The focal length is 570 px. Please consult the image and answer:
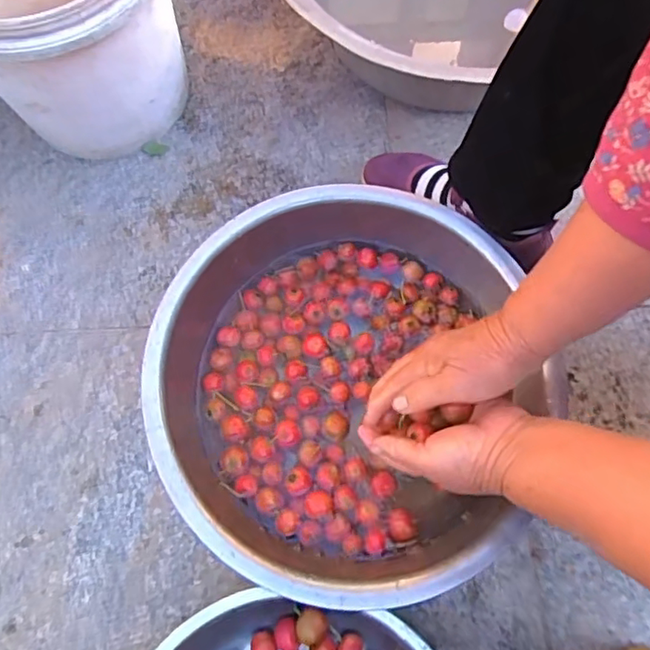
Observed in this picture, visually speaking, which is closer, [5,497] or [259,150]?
[5,497]

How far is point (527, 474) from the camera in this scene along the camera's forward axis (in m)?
0.402

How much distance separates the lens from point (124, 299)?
27.23 inches

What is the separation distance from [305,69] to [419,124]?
0.634 ft

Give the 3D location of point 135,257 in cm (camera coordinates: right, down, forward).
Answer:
(-23.8, -8.8, 70.9)

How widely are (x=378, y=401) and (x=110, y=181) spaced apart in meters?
0.490

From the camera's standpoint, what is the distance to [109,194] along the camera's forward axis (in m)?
0.740

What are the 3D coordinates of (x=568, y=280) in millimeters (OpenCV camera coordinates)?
(165, -32, 381)

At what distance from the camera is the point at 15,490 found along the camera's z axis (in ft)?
2.079

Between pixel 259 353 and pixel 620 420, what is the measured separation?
1.323 feet

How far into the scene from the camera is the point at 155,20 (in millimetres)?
601

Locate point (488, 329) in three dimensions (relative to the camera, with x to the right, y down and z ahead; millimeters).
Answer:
(125, 1, 433)

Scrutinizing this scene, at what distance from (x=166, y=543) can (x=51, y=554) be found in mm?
117

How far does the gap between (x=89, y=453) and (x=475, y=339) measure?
44.3cm

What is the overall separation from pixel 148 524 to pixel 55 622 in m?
0.117

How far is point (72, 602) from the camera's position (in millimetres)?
599

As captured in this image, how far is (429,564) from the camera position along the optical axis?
1.647 ft

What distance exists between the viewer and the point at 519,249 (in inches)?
23.79

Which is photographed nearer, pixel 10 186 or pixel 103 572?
pixel 103 572

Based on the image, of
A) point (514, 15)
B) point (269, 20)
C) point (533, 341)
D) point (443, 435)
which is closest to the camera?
point (533, 341)

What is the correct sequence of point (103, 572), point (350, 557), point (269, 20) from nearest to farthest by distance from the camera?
point (350, 557) < point (103, 572) < point (269, 20)

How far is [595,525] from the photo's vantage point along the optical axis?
0.356m

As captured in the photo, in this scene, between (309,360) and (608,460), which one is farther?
(309,360)
